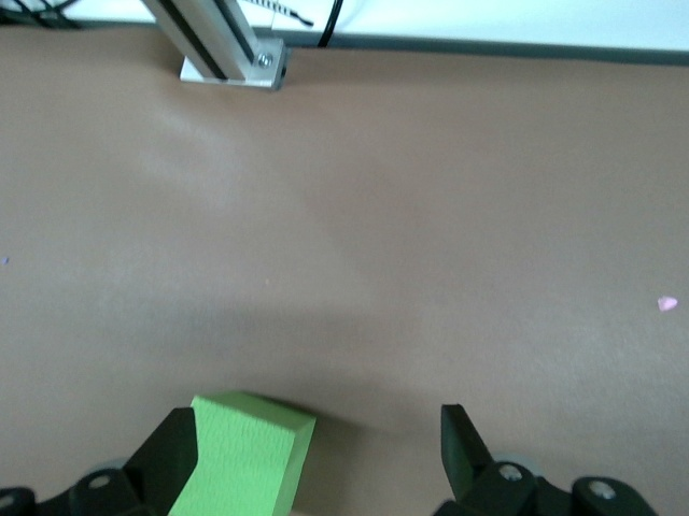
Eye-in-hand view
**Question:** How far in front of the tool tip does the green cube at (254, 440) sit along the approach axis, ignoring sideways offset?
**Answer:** 4.7 centimetres

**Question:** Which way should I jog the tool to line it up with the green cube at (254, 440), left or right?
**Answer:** left

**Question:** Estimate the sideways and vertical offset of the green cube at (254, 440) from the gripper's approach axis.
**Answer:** left by 3.7 centimetres, then down by 4.0 centimetres

